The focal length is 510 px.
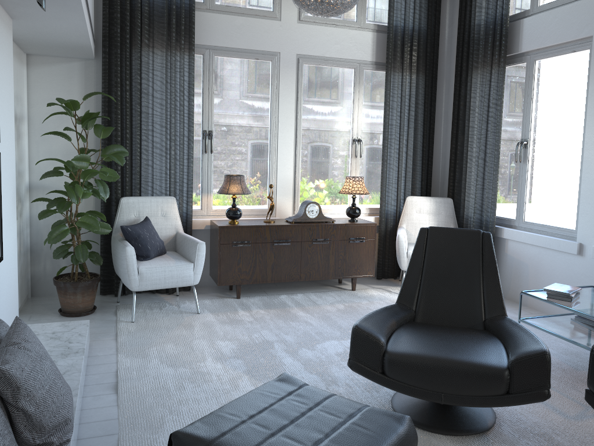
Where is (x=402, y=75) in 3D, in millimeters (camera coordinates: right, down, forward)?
(998, -1192, 4847)

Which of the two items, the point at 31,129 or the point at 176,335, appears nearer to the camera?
the point at 176,335

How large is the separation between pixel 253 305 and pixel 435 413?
1.97 m

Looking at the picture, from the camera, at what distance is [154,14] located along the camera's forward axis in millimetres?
4068

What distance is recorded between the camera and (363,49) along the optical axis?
484 cm

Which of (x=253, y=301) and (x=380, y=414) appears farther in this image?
(x=253, y=301)

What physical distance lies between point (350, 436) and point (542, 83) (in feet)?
11.8

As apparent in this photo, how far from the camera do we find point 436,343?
2.29 meters

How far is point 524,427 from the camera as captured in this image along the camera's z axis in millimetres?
2304

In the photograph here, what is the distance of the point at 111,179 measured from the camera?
3.50 meters

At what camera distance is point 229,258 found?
4.09m

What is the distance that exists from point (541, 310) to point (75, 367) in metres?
3.41

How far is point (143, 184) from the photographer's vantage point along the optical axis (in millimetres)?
4178

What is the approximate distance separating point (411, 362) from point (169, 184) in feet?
8.72

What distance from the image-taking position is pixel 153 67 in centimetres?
411

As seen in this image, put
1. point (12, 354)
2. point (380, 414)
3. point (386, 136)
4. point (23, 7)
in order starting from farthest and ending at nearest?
1. point (386, 136)
2. point (23, 7)
3. point (12, 354)
4. point (380, 414)

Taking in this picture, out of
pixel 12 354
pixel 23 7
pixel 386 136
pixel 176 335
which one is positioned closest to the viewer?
pixel 12 354

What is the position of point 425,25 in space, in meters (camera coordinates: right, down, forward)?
(1.23, -1.69, 4.93)

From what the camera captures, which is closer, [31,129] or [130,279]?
[130,279]

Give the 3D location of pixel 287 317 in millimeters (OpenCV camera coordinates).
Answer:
(-70, 839, 3734)

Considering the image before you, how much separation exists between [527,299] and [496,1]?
254 centimetres

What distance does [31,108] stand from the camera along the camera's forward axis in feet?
13.0

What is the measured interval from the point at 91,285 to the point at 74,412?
1.74m
